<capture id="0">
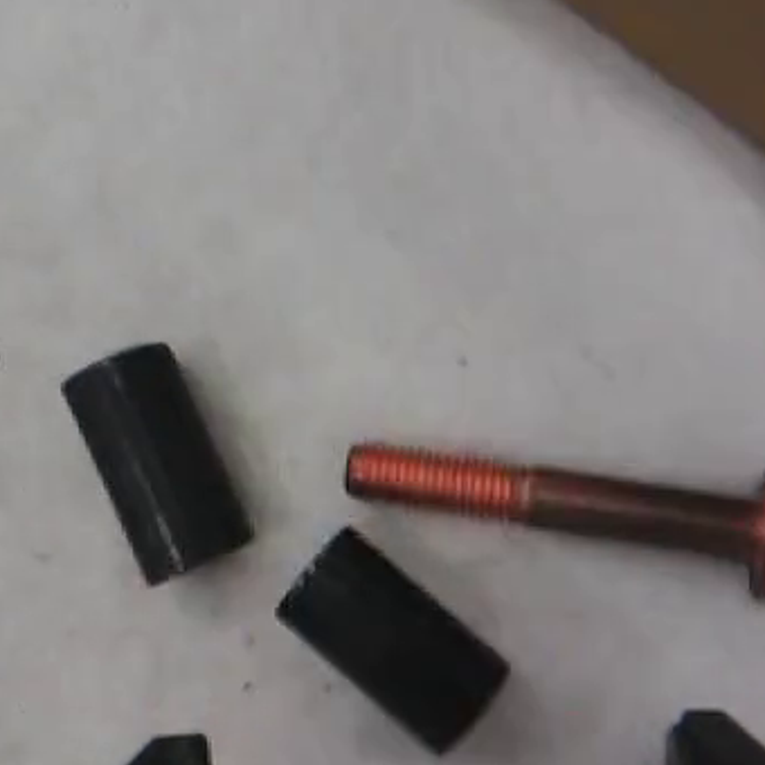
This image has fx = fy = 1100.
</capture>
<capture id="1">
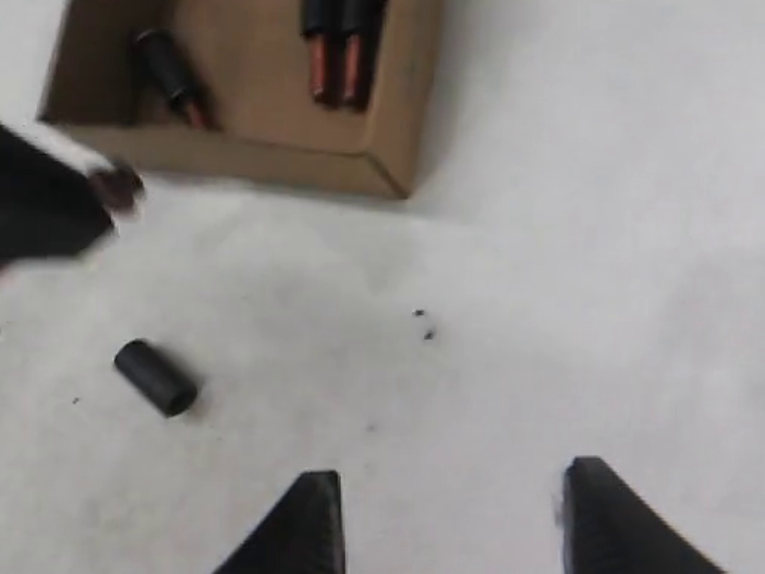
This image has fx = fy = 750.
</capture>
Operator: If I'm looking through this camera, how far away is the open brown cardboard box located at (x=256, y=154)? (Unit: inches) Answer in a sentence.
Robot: That's 11.5 in.
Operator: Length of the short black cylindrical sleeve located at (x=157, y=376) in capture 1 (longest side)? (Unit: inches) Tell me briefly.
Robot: 1.6 in.
